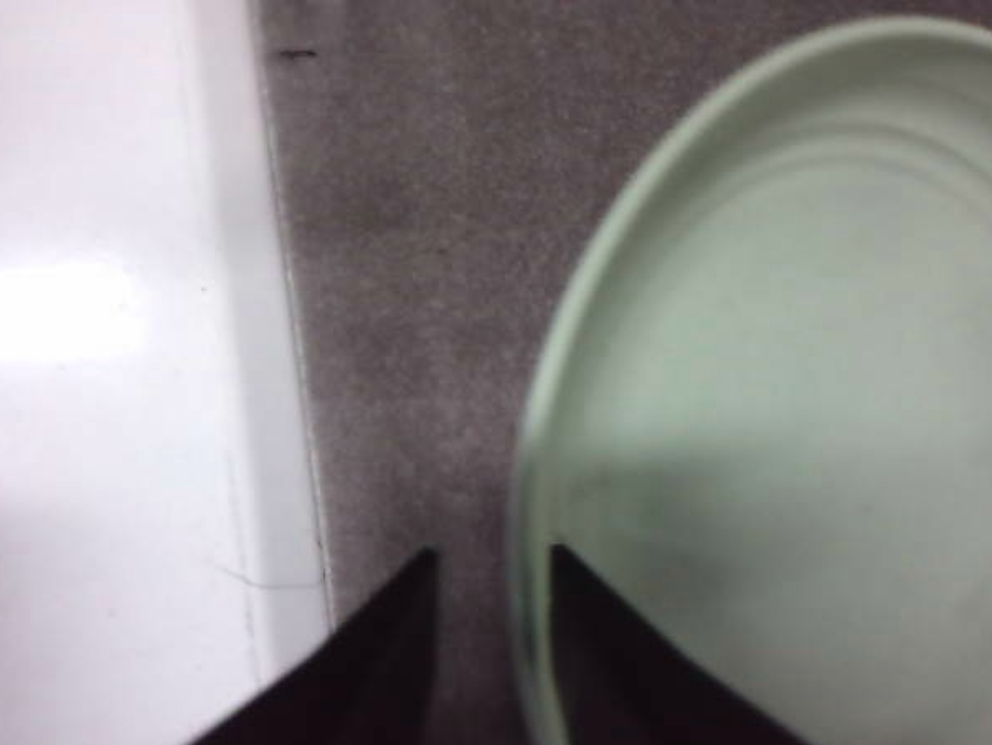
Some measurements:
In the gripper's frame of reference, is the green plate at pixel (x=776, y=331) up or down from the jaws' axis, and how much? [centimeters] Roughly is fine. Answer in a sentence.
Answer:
Moving 2 cm up aligns it.
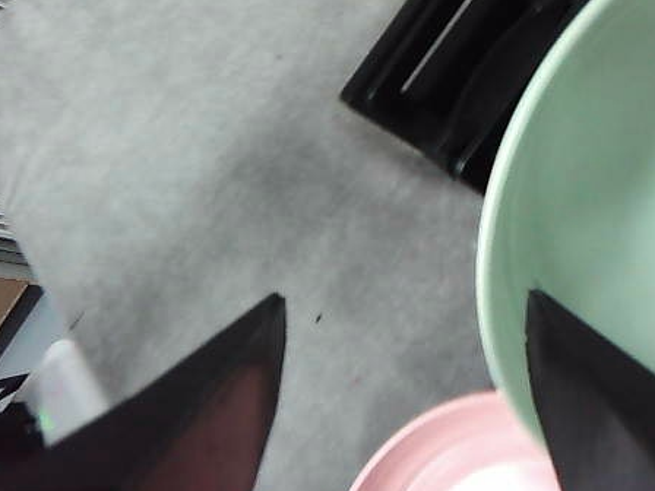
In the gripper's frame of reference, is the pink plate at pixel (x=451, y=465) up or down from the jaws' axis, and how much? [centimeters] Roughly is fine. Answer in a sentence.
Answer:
Moving 17 cm down aligns it.
